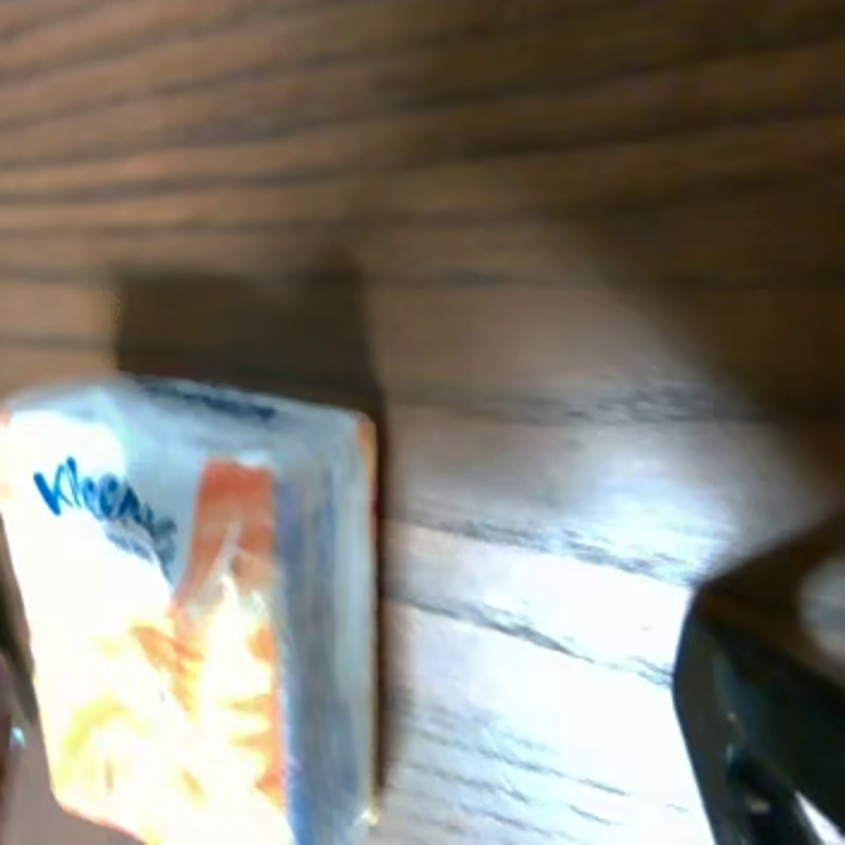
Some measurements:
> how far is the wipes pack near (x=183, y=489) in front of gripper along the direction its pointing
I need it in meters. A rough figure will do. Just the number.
0.01
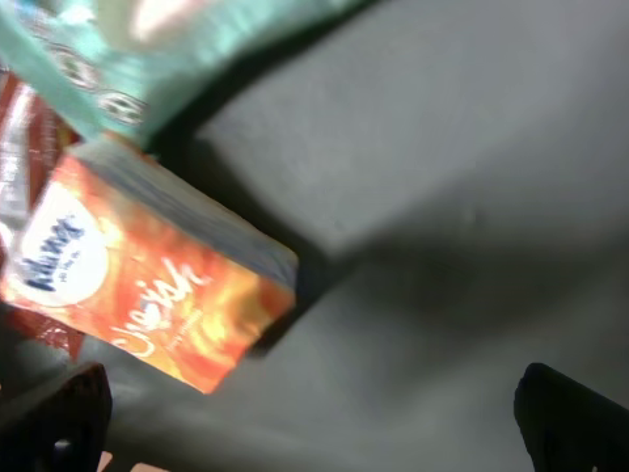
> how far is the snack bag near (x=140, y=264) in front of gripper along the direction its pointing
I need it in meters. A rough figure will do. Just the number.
0.03
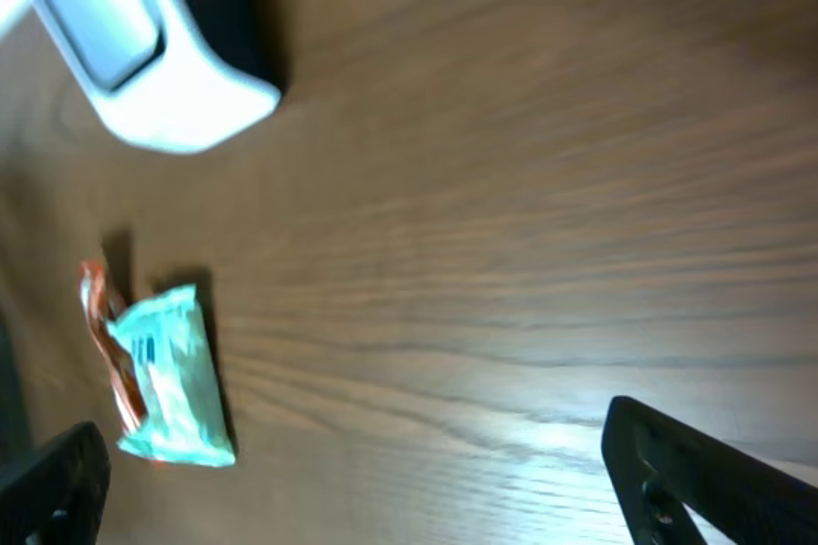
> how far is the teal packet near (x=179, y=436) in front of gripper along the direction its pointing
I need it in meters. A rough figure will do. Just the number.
0.18
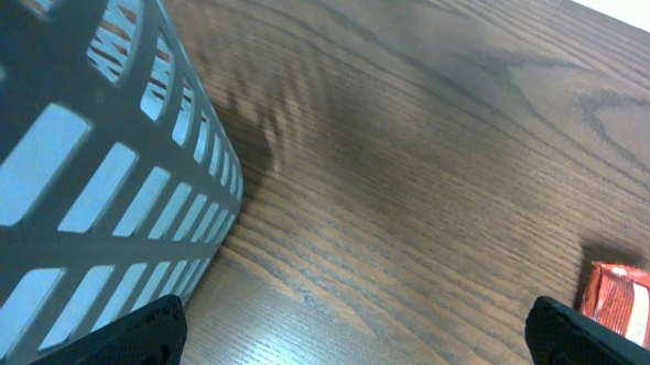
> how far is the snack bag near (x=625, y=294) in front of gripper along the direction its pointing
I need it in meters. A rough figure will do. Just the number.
0.12
